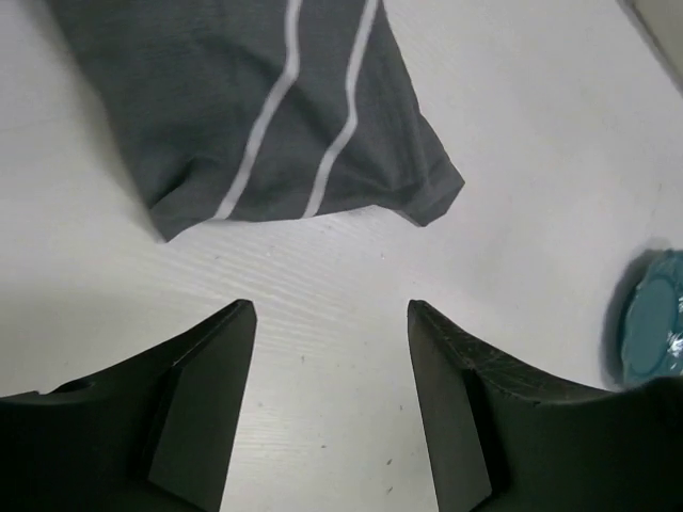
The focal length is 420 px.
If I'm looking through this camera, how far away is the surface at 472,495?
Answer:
79 mm
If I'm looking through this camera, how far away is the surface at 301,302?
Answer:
277 mm
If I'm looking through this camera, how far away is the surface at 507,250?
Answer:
376 mm
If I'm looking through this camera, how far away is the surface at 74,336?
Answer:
211 mm
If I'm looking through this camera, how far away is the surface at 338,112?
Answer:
230 mm
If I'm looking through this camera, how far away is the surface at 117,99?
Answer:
191 mm
